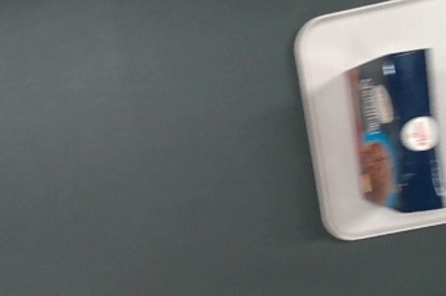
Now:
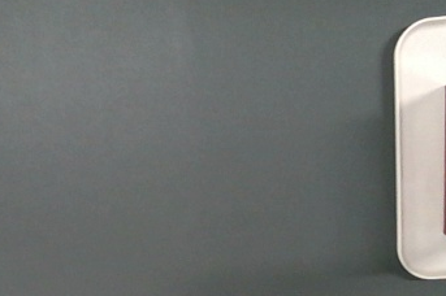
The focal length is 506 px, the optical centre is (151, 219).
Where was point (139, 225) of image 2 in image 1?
[226, 239]
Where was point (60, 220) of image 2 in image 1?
[147, 235]
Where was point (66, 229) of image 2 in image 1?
[153, 244]
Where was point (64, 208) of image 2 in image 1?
[151, 223]
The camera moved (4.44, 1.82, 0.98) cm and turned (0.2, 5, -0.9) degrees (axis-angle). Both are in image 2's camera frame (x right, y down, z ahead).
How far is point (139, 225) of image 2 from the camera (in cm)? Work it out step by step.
In image 1: (226, 239)
Lens distortion: small
Without the rotation = (226, 239) rotated by (-0.2, -5, 0.9) degrees = (181, 241)
Disparity in x = 181 - 139 = 42 px
Pixels from centre = 181 - 151 = 30 px
Depth = (focal length * move right - pixels from centre * move ahead) / disparity = (506 * 4.44 - 30 * 0.98) / 42 = (2246.64 - 29.4) / 42 = 2217.24 / 42 = 52.8 cm
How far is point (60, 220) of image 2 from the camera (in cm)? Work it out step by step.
In image 1: (147, 235)
Lens distortion: small
Without the rotation = (147, 235) rotated by (-0.2, -5, 0.9) degrees = (102, 236)
Disparity in x = 102 - 60 = 42 px
Pixels from centre = 102 - 151 = -49 px
Depth = (focal length * move right - pixels from centre * move ahead) / disparity = (506 * 4.44 - (-49) * 0.98) / 42 = (2246.64 - (-48.02)) / 42 = 2294.66 / 42 = 54.6 cm
